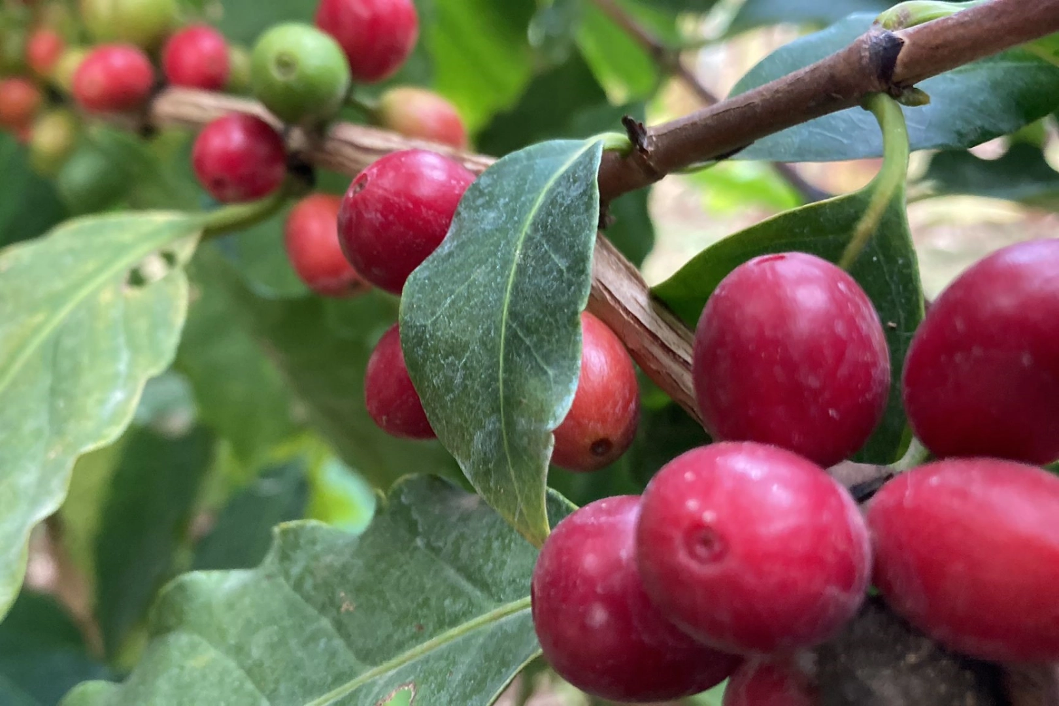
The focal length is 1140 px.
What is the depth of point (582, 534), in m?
0.084
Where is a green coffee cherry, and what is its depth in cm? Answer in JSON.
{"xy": [299, 73], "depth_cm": 14.0}
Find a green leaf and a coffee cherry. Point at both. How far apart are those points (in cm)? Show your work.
Green leaf: at (508, 322), depth ~ 9.5 cm
Coffee cherry: at (753, 548), depth ~ 7.4 cm
Offset in the image plane ~ 2.2 cm
Depth offset = 9.5 - 7.4 = 2.1 cm
Straight-line distance = sqrt(offset in the image plane**2 + depth offset**2) = sqrt(2.2**2 + 2.1**2) = 3.0 cm
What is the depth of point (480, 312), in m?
0.096
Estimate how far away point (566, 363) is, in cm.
8.9
